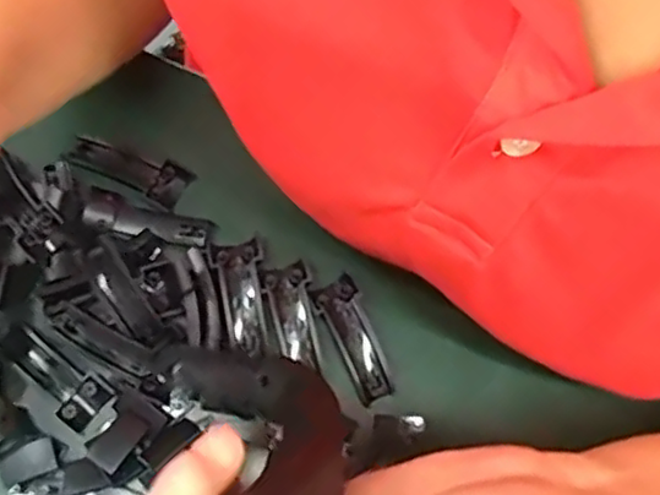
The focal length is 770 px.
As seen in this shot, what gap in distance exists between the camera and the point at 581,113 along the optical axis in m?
0.211

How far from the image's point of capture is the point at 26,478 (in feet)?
1.088

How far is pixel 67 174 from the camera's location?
0.365 m

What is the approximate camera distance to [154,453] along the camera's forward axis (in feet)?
1.105

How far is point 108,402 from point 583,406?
0.219m

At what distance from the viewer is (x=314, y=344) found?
0.359 meters

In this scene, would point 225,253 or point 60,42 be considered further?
point 225,253

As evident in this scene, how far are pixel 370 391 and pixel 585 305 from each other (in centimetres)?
13.6

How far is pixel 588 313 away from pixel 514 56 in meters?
0.086

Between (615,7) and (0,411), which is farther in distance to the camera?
(0,411)

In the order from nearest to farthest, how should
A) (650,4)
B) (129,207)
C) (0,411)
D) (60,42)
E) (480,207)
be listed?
(650,4)
(480,207)
(60,42)
(0,411)
(129,207)

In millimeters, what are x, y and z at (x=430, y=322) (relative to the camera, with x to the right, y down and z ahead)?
(49, 37, 373)

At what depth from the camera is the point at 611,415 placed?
1.156 ft

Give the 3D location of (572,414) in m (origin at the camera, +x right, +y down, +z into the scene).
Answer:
(0.112, 0.077, 0.357)

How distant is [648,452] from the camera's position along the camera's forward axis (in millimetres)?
258

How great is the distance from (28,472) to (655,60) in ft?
0.961

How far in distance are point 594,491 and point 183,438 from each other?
7.39 inches

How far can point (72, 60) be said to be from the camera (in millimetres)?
294

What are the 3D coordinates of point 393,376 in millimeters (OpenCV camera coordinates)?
(30, 61, 361)

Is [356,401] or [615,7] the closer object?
[615,7]

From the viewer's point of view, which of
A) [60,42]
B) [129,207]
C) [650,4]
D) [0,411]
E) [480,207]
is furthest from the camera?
[129,207]

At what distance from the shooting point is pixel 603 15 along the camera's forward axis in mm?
214
